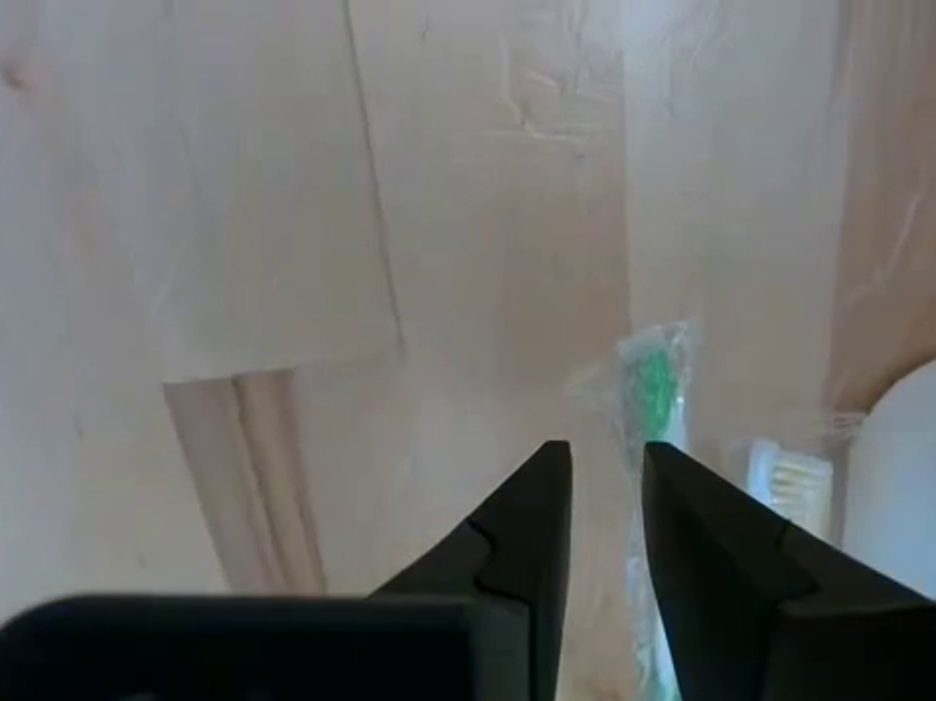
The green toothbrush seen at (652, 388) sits 2.9 centimetres from the gripper's fingertips.
